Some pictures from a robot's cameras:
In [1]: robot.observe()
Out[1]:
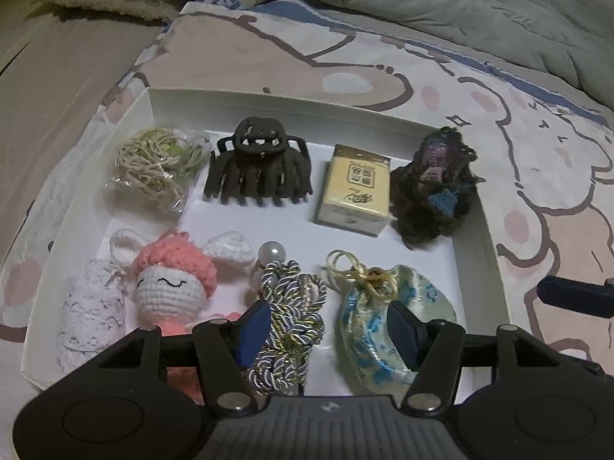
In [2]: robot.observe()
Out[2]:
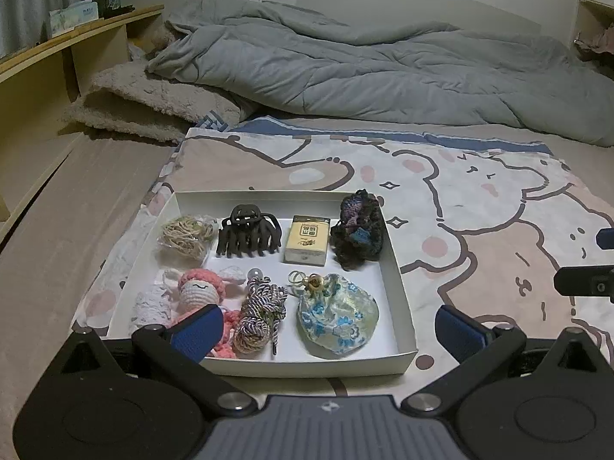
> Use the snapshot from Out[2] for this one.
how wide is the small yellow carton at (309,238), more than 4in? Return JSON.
{"answer": false}
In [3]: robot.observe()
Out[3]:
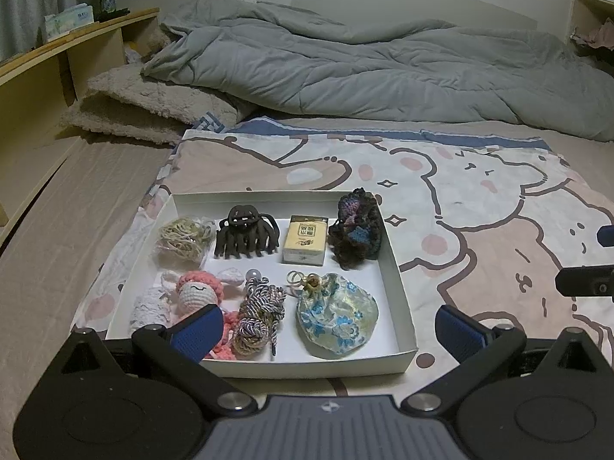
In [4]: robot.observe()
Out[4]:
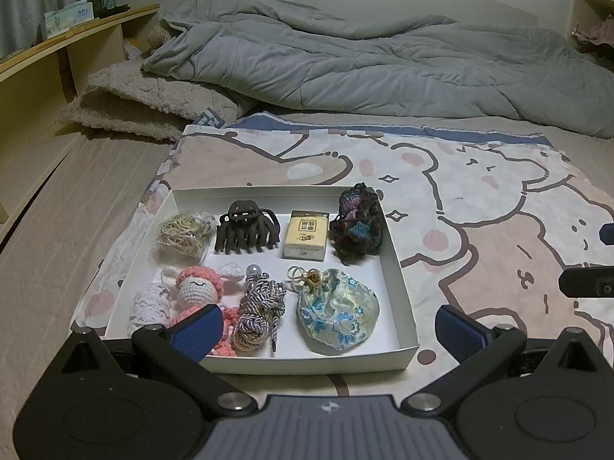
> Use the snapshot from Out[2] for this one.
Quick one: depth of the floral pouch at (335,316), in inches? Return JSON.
{"answer_in": 13.1}
